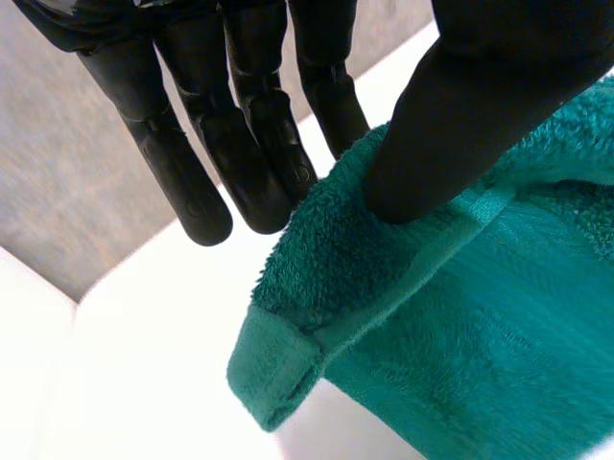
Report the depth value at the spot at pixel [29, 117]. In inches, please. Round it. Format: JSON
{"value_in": 21}
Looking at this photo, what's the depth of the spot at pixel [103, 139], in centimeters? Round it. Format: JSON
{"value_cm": 58}
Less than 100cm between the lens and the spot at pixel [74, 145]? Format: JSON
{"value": true}
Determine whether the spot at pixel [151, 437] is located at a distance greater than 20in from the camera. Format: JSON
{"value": false}
